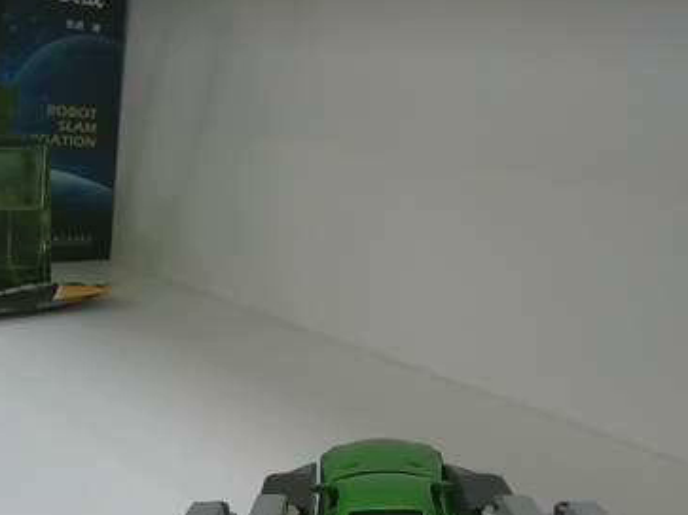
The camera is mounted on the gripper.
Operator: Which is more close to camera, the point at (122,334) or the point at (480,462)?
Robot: the point at (480,462)
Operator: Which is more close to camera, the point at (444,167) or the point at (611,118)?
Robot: the point at (611,118)
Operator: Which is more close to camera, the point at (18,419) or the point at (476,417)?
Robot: the point at (18,419)
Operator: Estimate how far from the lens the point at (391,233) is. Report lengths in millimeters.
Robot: 367 mm
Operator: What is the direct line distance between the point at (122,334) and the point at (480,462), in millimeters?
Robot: 192 mm
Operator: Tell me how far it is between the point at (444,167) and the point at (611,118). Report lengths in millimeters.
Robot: 79 mm
